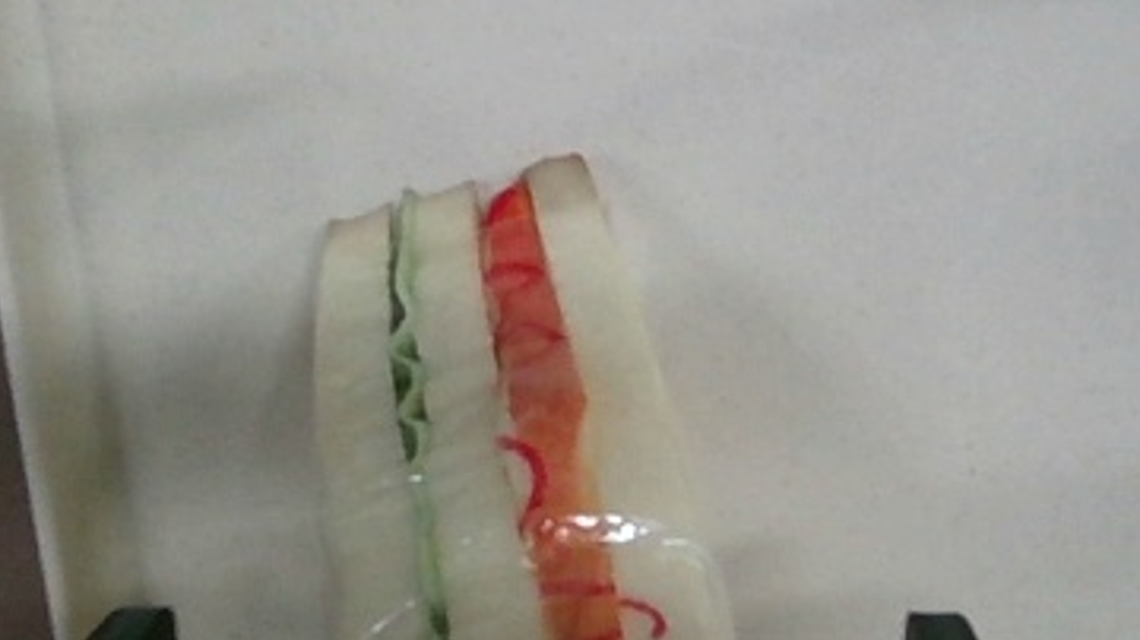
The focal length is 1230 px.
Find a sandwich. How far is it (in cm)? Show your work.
Location: (524, 568)
Opposite edges: (332, 601), (710, 563)
Size in pixels = √((710 - 332)² + (601 - 563)²) = 380 px
Real size ≈ 5.2 cm
Depth = focal length × real size / size in pixels = 1230 × 5.2 / 380 = 16.8 cm
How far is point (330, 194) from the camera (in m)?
0.216
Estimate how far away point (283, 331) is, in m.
0.216
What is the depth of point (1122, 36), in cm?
22.6
